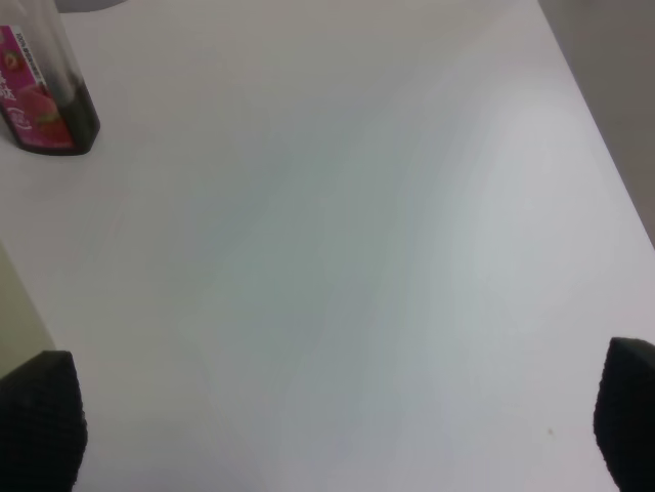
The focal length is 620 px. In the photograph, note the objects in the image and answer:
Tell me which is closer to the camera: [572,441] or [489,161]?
[572,441]

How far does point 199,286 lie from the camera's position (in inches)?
14.80

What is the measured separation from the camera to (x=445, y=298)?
38.0 centimetres

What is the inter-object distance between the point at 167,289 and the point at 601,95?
0.623 m

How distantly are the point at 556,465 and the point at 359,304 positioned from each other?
0.441 feet

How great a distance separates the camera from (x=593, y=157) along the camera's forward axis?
467 millimetres

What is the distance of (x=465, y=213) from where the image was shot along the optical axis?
0.425 meters

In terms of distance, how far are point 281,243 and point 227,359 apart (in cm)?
8.8

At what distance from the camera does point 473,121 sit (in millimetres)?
486

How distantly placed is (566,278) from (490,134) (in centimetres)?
13.6

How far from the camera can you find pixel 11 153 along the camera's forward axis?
1.436ft

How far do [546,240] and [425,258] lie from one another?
3.29 inches

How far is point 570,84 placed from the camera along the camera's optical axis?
521mm

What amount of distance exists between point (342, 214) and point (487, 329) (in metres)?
0.121

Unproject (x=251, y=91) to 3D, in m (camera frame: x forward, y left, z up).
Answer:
(0.494, 0.062, 0.122)

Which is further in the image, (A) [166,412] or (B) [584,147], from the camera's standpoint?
(B) [584,147]

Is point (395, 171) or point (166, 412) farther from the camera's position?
point (395, 171)

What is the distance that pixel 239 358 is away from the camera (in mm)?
348

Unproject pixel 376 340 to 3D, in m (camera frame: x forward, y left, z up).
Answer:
(0.359, -0.027, -0.054)

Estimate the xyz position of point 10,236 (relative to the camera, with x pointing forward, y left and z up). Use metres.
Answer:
(0.392, 0.199, 0.006)

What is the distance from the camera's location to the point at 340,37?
0.547m
